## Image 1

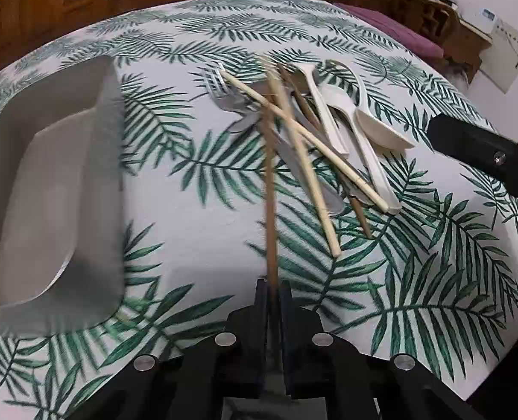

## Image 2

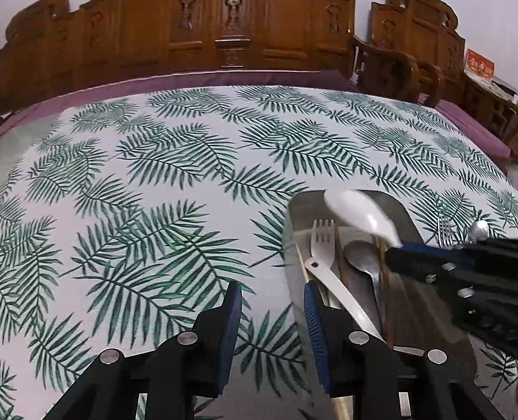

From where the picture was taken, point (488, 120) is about 98.3 centimetres away.
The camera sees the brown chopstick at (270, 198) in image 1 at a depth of 15.8 centimetres.
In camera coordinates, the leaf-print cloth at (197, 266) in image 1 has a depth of 13.6 centimetres.
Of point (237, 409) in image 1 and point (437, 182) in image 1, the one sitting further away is point (437, 182) in image 1.
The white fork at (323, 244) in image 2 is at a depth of 26.2 centimetres.
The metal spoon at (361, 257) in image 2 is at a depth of 24.8 centimetres.
